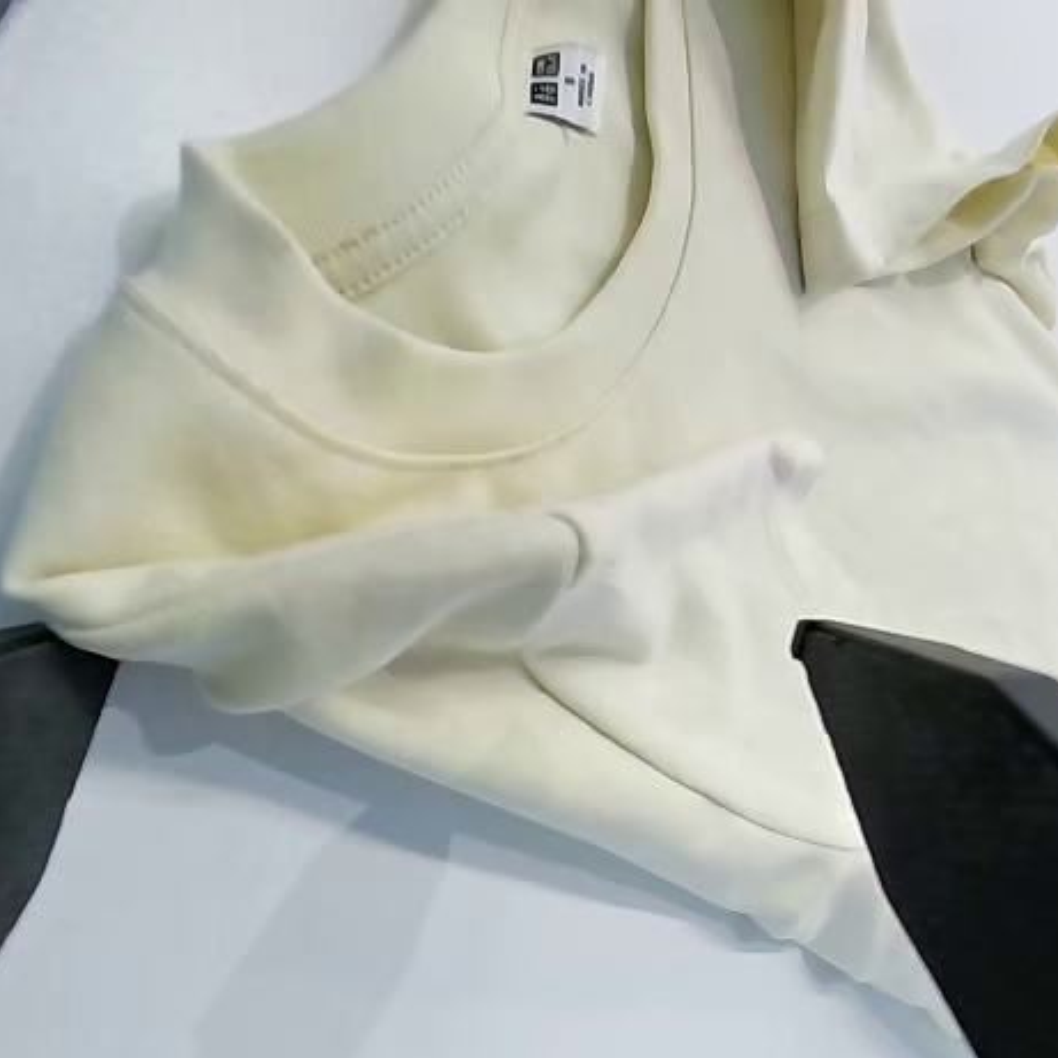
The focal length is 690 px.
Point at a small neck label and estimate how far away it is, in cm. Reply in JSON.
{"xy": [568, 74], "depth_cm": 13.4}
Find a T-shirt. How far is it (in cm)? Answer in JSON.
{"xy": [471, 446], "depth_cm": 11.1}
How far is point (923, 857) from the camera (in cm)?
7.2
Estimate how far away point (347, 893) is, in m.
0.121
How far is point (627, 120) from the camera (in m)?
0.145
